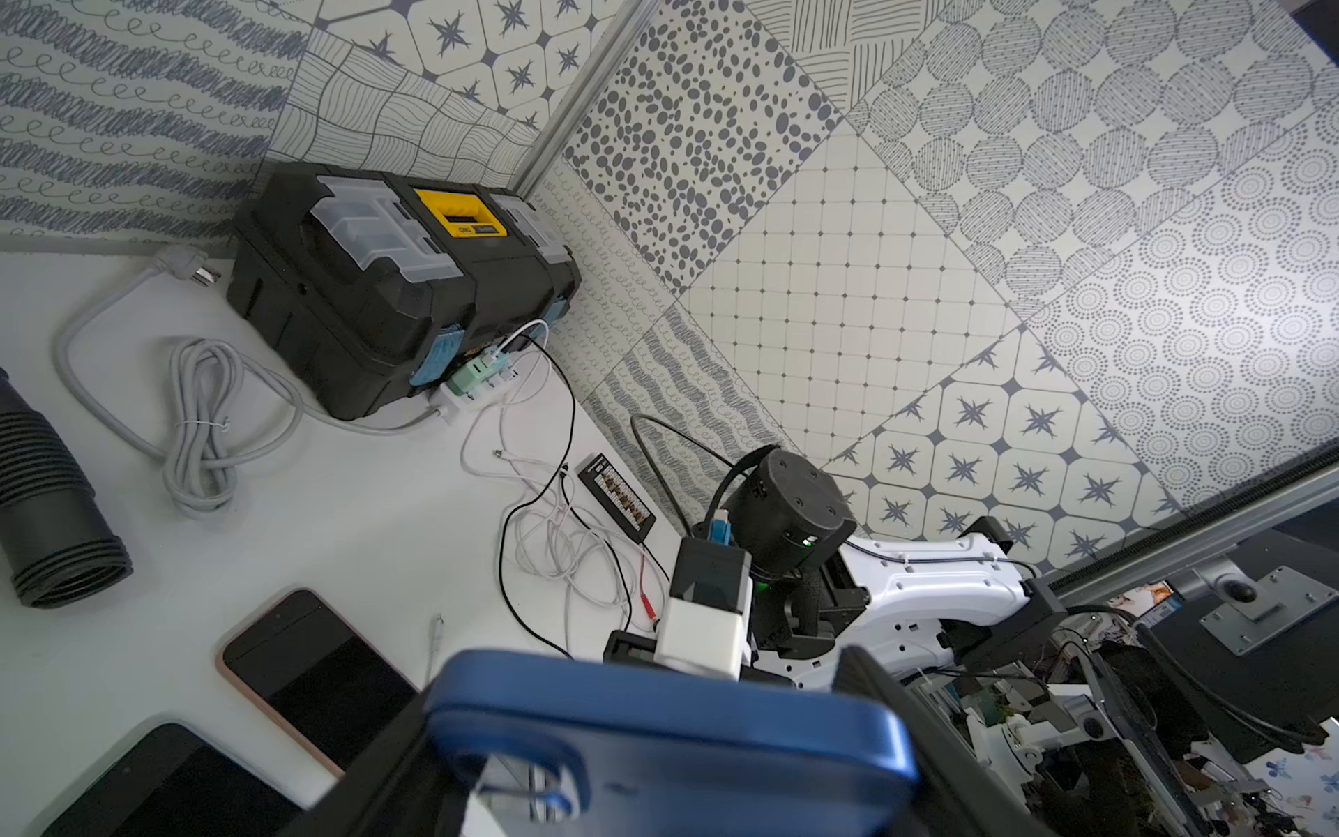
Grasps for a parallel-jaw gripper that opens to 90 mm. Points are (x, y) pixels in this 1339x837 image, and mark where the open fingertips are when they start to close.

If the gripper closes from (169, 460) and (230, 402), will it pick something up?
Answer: No

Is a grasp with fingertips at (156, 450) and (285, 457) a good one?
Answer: Yes

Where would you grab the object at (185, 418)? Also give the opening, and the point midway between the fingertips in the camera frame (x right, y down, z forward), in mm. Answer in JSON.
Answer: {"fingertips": [[140, 427], [255, 432]], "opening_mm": 75, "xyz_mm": [-409, 18, 418]}

